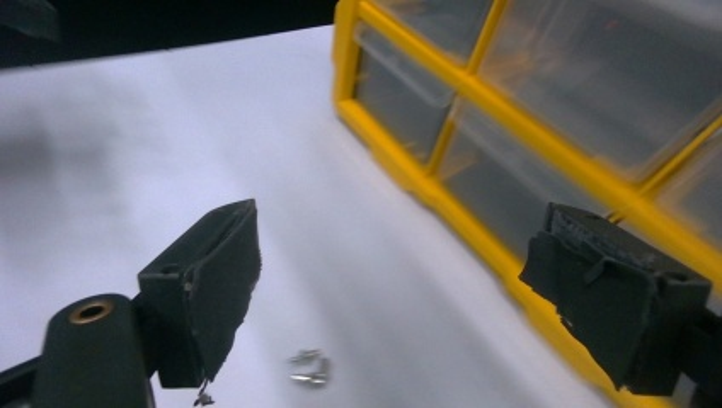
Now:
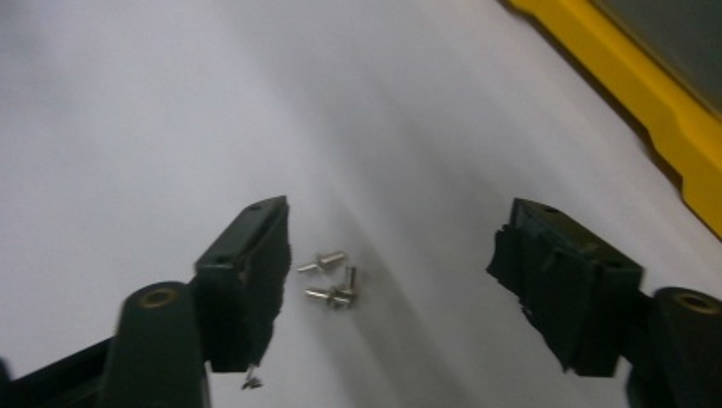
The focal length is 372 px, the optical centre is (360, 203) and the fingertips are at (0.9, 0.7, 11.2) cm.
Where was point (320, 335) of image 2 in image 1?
out of view
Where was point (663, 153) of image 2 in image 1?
[509, 292]
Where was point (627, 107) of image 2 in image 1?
[489, 263]
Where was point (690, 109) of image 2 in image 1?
[516, 266]
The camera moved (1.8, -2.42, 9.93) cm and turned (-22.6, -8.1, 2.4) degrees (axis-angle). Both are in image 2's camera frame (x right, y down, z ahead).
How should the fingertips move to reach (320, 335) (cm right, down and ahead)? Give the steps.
In image 1: out of view, so can't triangulate
Depth ≈ 14.3 cm
Right of the camera = (x - centre x) · depth / focal length = (320 - 360) · 14.3 / 372 = -1.5 cm
Down from the camera = (y - centre y) · depth / focal length = (335 - 203) · 14.3 / 372 = 5.1 cm
Offset = (right, down, depth) - fingertips = (-1.5, 5.1, 14.3) - (0.9, 0.7, 11.2) = (-2.4, 4.4, 3.1) cm
Between the fingers? no
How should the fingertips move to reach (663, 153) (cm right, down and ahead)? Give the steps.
In image 1: (509, 292)
Lens distortion: small
Corrected for the turn = (509, 292) rotated by (22.6, 8.1, -2.4) degrees = (573, 136)
Parallax in x = 573 - 663 = -90 px
Pixels from centre = 573 - 360 = 213 px
Depth = (focal length · move right - pixels from centre · move ahead) / parallax = (372 · 1.8 - 213 · 9.93) / (-90) = (669.6 - 2115.09) / (-90) = -1445.49 / (-90) = 16.1 cm
Right of the camera ≈ 13.3 cm
Down from the camera ≈ -2.2 cm
Offset = (right, down, depth) - fingertips = (13.3, -2.2, 16.1) - (0.9, 0.7, 11.2) = (12.4, -2.9, 4.9) cm
Between the fingers? no
